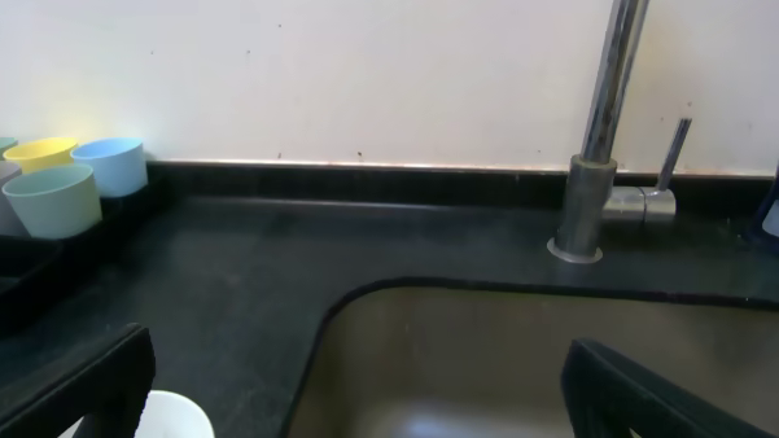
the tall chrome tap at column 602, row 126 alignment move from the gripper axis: right by 21cm and down by 4cm
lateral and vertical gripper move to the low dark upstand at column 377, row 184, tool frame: right by 1cm and down by 14cm
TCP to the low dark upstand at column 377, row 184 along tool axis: 39cm
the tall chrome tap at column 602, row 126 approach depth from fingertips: 30cm
